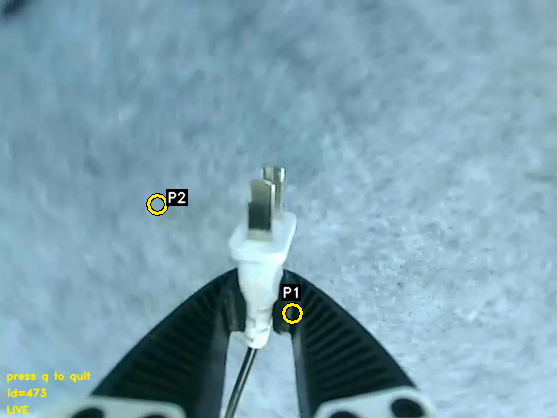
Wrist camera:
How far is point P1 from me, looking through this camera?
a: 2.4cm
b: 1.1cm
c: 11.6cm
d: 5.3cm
c
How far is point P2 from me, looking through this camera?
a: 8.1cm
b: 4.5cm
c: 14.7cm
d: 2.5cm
c
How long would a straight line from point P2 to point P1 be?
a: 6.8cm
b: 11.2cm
a
